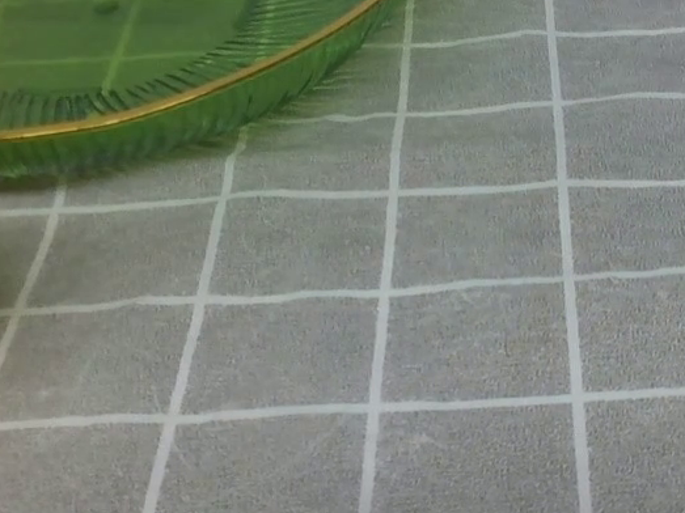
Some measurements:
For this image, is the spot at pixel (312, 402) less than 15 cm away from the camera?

No.

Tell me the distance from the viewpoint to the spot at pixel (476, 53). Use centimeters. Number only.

37.8

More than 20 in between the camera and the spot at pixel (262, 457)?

No.

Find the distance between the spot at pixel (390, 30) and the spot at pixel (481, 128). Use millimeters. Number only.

63

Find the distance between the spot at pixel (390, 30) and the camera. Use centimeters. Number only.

39.3

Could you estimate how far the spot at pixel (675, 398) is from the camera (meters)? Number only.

0.267

